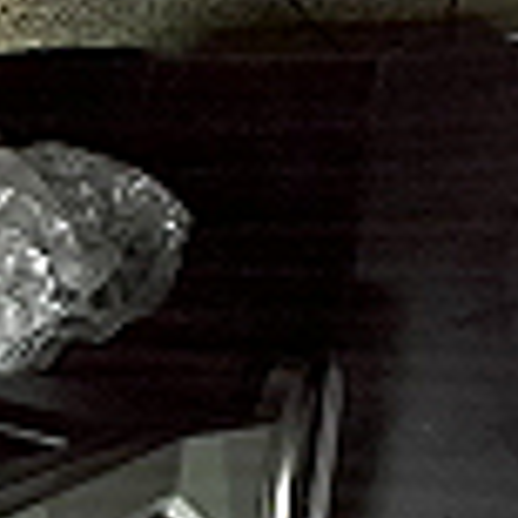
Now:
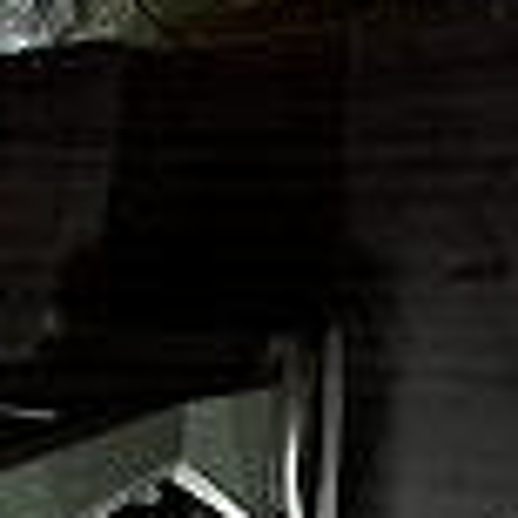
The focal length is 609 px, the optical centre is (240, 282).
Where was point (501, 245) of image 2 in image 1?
[509, 294]
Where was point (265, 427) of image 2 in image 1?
[260, 461]
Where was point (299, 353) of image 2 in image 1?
[299, 386]
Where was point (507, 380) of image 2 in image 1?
[504, 430]
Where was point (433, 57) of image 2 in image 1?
[459, 98]
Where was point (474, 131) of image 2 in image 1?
[492, 177]
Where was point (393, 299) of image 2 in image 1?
[397, 338]
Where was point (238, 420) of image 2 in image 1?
[235, 454]
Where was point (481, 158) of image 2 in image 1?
[497, 204]
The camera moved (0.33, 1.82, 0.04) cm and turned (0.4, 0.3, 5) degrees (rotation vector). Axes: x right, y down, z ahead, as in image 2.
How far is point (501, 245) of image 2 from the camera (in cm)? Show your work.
Same point in image 1: (509, 294)
Lens distortion: small
Corrected for the turn = (509, 294) rotated by (-0.4, -0.3, -5) degrees = (505, 275)
Shift in y = 275 - 245 = 30 px
Pixels from centre = 275 - 282 = -7 px
Depth = (focal length * move down - pixels from centre * move ahead) / shift = (609 * 1.82 - (-7) * 0.04) / 30 = (1108.38 - (-0.28)) / 30 = 1108.66 / 30 = 37.0 cm
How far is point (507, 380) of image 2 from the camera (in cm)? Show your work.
Same point in image 1: (504, 430)
Lens distortion: small
Corrected for the turn = (504, 430) rotated by (-0.4, -0.3, -5) degrees = (513, 411)
Shift in y = 411 - 380 = 31 px
Pixels from centre = 411 - 282 = 129 px
Depth = (focal length * move down - pixels from centre * move ahead) / shift = (609 * 1.82 - 129 * 0.04) / 31 = (1108.38 - 5.16) / 31 = 1103.22 / 31 = 35.6 cm
